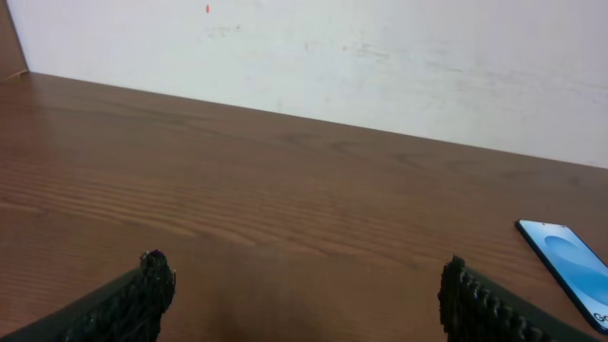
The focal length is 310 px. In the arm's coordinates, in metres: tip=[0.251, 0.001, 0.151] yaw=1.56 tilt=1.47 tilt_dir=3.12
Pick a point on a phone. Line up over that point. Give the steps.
Phone: at (579, 271)
Spot straight below the gripper: below the image
Error right in the image ~ 0.340 m
Error up in the image ~ 0.175 m
Image right, in the arm's axes = (cos(yaw), sin(yaw)) = (cos(1.56), sin(1.56)) = (0.011, 1.000)
Image up, in the arm's axes = (-sin(yaw), cos(yaw)) = (-1.000, 0.011)
Move = error right * image right + error up * image up = 0.340 * (0.011, 1.000) + 0.175 * (-1.000, 0.011) = (-0.171, 0.342) m
Target = tip + move = (0.251, 0.001) + (-0.171, 0.342) = (0.080, 0.343) m
Distance to move = sqrt((-0.171)**2 + 0.342**2) = 0.382 m
Already lined up (within 0.02 m)? 0.382 >= 0.02, so no
